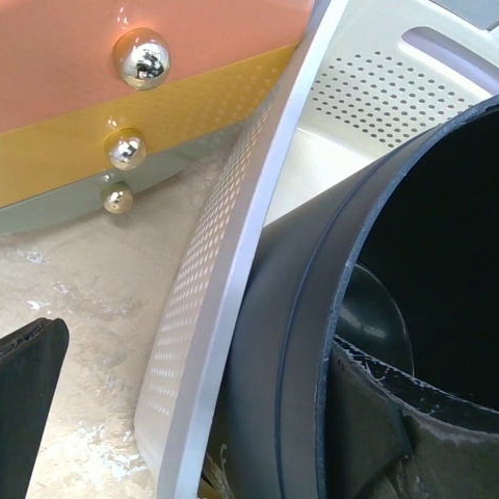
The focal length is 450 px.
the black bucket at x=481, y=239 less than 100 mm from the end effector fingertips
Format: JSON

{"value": false}

